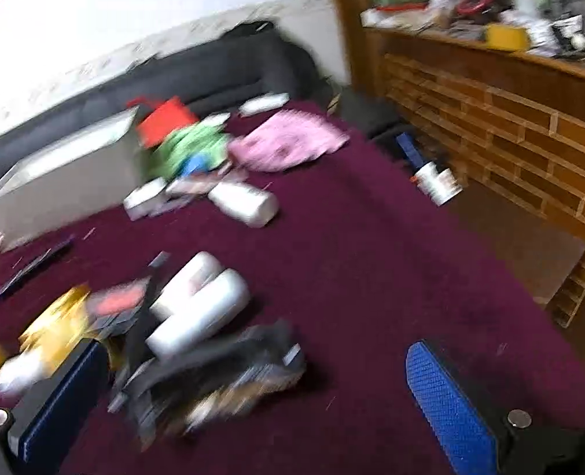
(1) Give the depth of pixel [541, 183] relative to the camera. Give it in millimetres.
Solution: 663 millimeters
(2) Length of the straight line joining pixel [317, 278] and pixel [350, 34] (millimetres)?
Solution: 1433 millimeters
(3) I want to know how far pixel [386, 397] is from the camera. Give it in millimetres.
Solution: 210 millimeters
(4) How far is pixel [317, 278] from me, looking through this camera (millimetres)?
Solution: 307 millimeters
